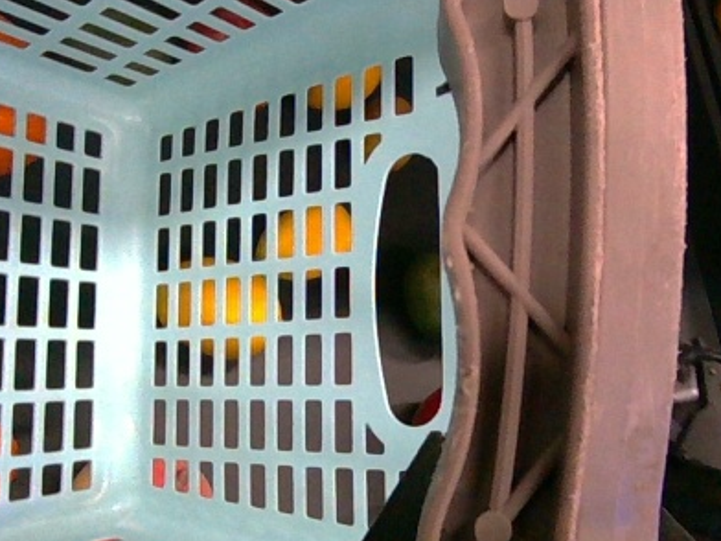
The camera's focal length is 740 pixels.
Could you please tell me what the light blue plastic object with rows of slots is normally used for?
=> It looks like a basket, which is normally used for holding or carrying things.
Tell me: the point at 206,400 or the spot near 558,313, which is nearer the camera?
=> The spot near 558,313.
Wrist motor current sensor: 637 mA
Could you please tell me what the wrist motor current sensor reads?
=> The wrist motor current sensor reads 637 mA.
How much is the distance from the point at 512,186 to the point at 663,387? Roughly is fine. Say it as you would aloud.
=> One inch.
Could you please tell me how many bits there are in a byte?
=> Eight bits.
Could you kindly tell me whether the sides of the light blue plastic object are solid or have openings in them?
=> Its sides have many openings in them.
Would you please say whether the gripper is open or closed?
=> I can't tell whether it is open or closed, because the gripper's fingers can't be made out clearly in this photo.
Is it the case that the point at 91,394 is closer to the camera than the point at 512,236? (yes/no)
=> No.
